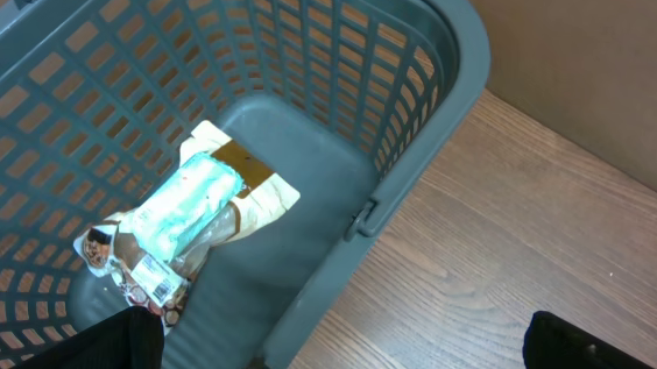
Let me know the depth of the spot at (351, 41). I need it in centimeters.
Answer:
32.9
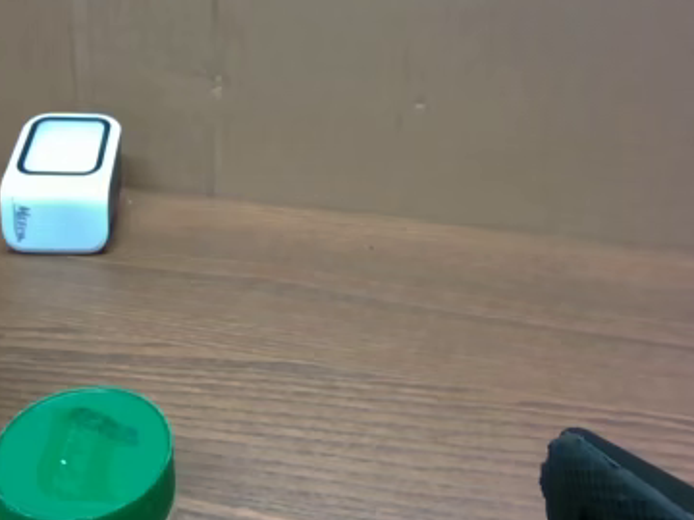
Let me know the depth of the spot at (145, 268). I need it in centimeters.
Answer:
49.8
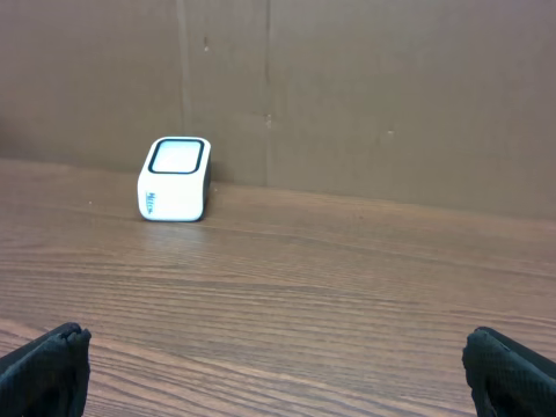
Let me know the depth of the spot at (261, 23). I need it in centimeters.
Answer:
55.0
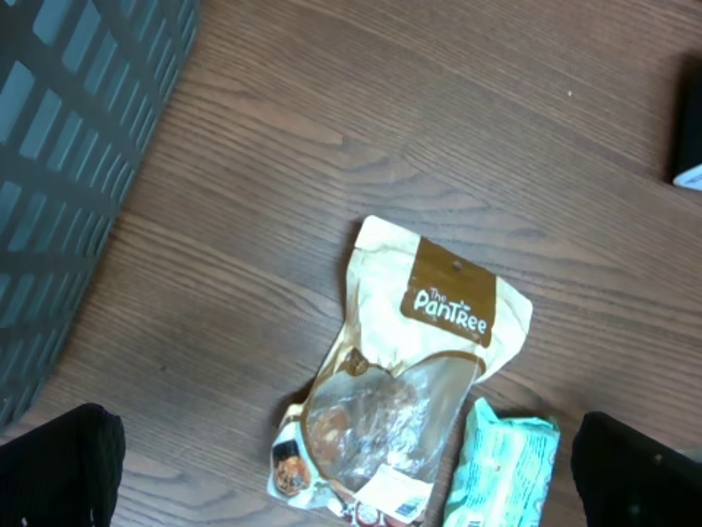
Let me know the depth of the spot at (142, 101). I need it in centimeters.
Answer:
28.5
